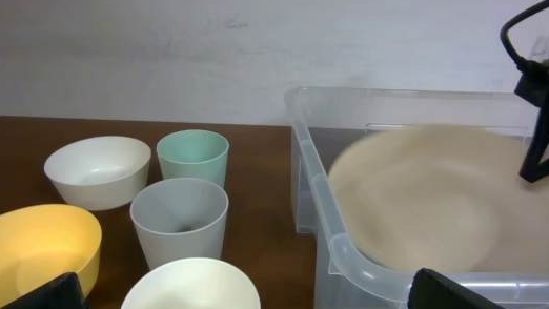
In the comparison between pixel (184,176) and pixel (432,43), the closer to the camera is pixel (184,176).
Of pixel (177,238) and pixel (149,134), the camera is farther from pixel (149,134).
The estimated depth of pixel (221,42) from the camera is 57 cm.
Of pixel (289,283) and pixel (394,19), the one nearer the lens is pixel (289,283).
